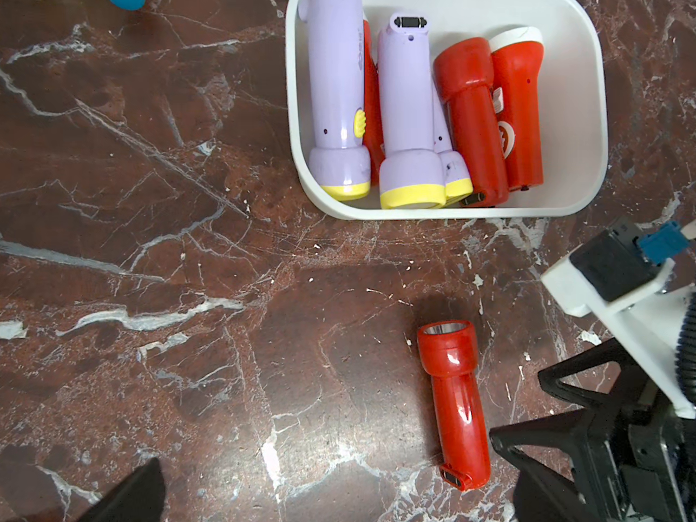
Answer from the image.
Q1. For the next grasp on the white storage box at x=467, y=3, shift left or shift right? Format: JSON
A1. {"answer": "right"}

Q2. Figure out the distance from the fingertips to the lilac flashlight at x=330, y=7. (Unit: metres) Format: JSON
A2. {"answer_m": 0.240}

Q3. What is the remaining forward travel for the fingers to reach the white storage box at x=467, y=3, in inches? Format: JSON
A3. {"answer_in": 10.8}

